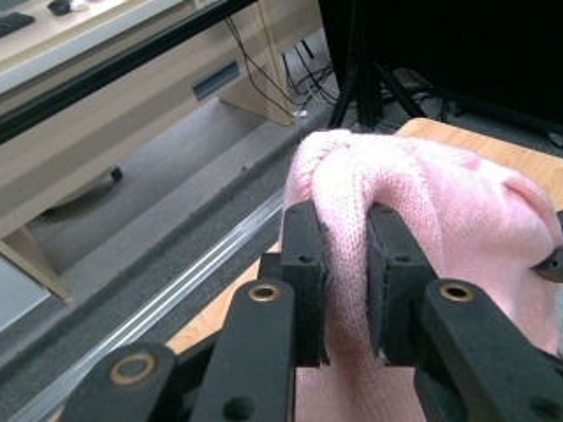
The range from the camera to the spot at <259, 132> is six feet.
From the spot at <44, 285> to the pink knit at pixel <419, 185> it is five feet.
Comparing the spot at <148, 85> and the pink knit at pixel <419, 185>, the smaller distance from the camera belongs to the pink knit at pixel <419, 185>.
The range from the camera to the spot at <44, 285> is four feet.
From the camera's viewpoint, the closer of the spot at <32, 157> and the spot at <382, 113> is the spot at <32, 157>.
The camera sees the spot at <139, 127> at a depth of four feet.
